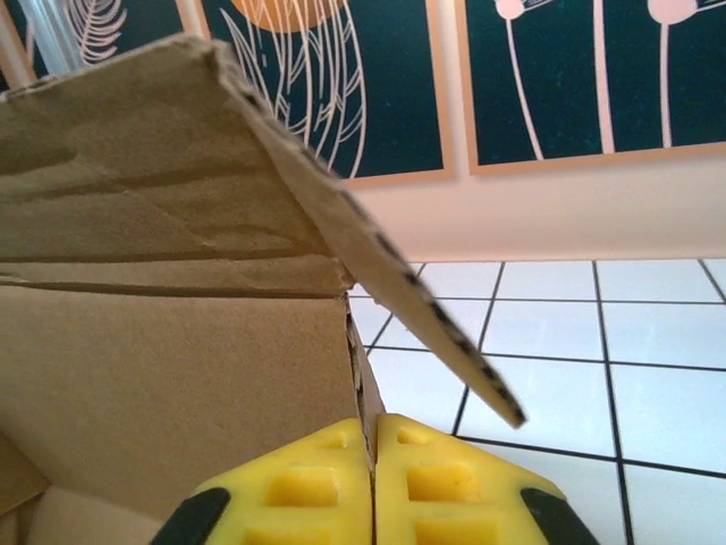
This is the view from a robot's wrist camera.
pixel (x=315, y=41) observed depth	566 mm.
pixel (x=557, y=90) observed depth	489 mm.
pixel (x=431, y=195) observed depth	593 mm.
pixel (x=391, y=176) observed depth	603 mm.
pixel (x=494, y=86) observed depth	511 mm.
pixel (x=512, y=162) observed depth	538 mm.
